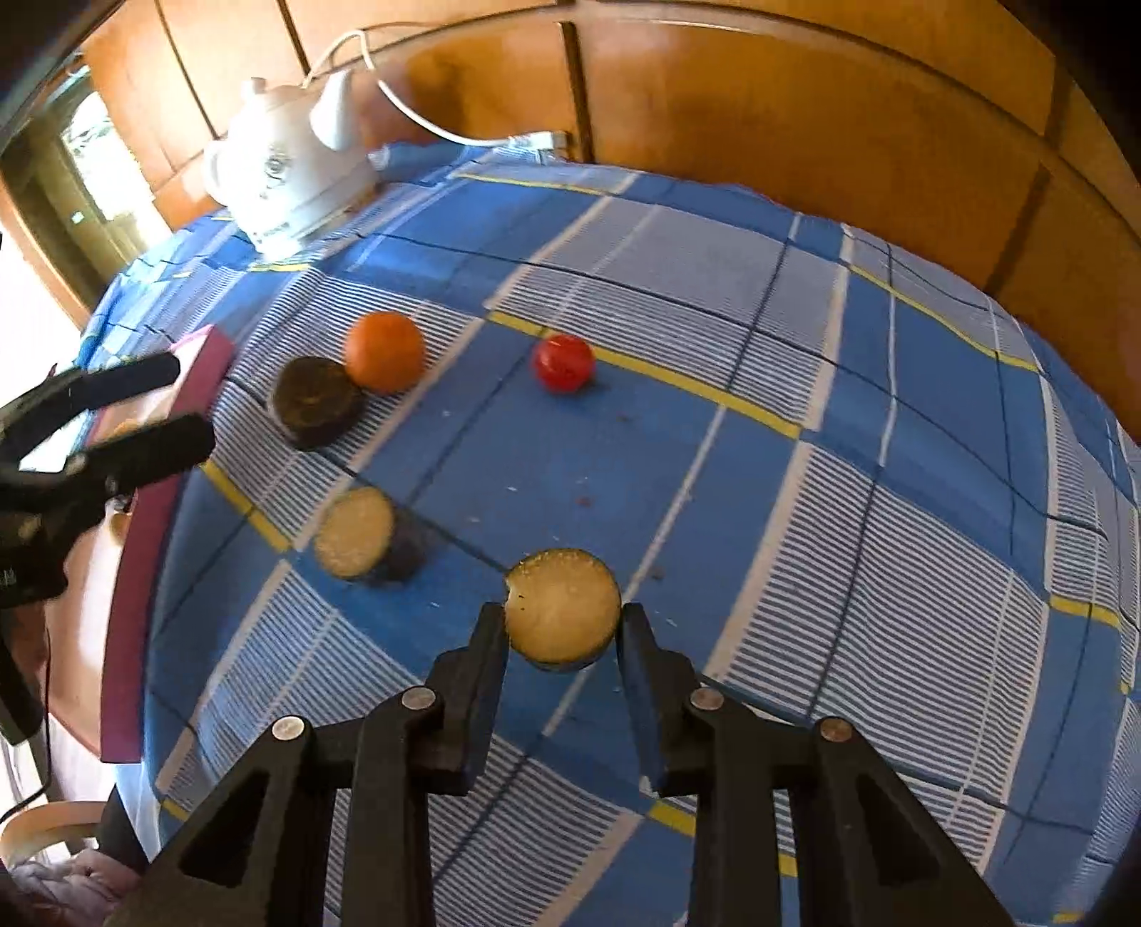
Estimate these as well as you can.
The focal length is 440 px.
1. Pulling the dark round fruit at pixel (313, 400) to centre it in the picture: is the leading edge its right or left side?
right
2. For someone standing across from the camera and looking straight back at it, is the dark round fruit at pixel (313, 400) to the left or right of the small red fruit at pixel (564, 364)?
right
